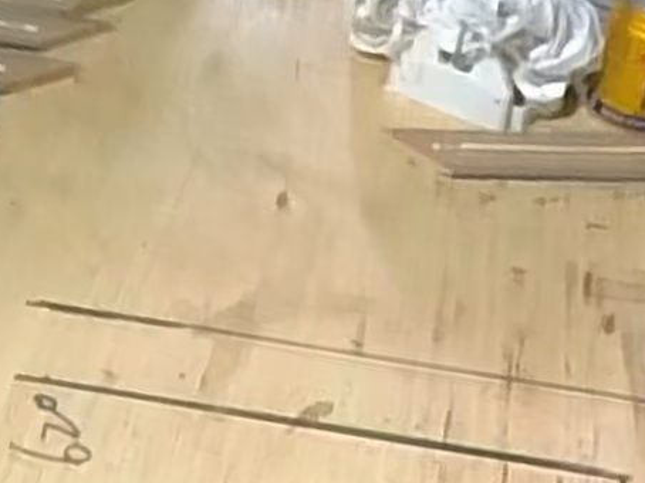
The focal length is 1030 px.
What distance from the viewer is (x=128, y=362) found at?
531 millimetres

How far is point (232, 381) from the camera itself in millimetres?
529

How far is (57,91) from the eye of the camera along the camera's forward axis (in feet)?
2.304

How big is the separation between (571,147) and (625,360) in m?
0.180

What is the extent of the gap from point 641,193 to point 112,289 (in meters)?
0.337

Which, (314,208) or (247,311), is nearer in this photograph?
(247,311)

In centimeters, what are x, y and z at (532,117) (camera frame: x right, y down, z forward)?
(14.4, -8.5, 72.0)

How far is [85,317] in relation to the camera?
55.5cm

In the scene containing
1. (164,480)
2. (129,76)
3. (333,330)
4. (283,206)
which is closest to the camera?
(164,480)

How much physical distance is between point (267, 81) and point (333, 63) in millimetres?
53

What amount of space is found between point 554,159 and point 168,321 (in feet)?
0.928

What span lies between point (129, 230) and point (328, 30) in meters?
0.274

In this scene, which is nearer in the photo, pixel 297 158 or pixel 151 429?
pixel 151 429

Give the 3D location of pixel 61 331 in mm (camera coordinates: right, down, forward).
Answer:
(-140, 48, 545)

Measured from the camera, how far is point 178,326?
55.5cm

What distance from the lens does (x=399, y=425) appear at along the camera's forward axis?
519mm

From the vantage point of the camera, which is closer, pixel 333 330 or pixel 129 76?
pixel 333 330

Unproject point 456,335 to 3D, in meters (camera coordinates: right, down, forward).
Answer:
(0.074, 0.052, 0.569)

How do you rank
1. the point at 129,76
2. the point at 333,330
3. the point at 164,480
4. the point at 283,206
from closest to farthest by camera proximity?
1. the point at 164,480
2. the point at 333,330
3. the point at 283,206
4. the point at 129,76

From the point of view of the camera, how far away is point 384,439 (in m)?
0.514

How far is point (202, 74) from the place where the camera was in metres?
0.744

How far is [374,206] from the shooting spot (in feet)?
2.115

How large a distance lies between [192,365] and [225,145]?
19.4cm
